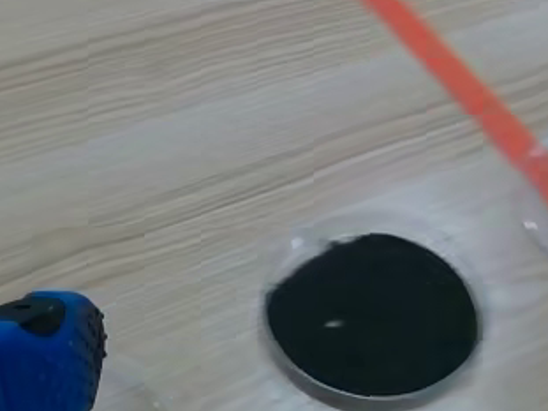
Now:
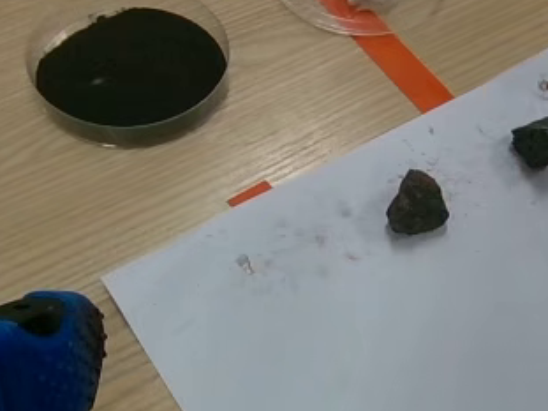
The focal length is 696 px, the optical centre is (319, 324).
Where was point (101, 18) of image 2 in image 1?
[336, 244]
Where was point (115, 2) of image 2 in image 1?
[350, 226]
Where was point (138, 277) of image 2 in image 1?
out of view
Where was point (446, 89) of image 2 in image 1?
out of view
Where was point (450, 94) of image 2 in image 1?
out of view
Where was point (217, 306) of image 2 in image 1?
out of view
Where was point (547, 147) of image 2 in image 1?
out of view
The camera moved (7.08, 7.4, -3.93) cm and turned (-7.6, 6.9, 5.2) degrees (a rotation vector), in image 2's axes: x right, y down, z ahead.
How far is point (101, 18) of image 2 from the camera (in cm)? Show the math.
In image 1: (336, 244)
Lens distortion: small
Without the rotation = (336, 244) rotated by (7.6, -6.9, -5.2) degrees = (239, 150)
Shift in x = 239 - 101 = 138 px
Pixels from centre = 239 - 319 = -80 px
Depth = (focal length · move right - pixels from centre · move ahead) / shift = (696 · 7.08 - (-80) · (-3.93)) / 138 = (4927.68 - 314.4) / 138 = 4613.28 / 138 = 33.4 cm
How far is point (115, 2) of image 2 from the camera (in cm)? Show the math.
In image 1: (350, 226)
Lens distortion: small
Without the rotation = (350, 226) rotated by (7.6, -6.9, -5.2) degrees = (252, 130)
Shift in x = 252 - 115 = 137 px
Pixels from centre = 252 - 319 = -67 px
Depth = (focal length · move right - pixels from centre · move ahead) / shift = (696 · 7.08 - (-67) · (-3.93)) / 137 = (4927.68 - 263.31) / 137 = 4664.37 / 137 = 34.0 cm
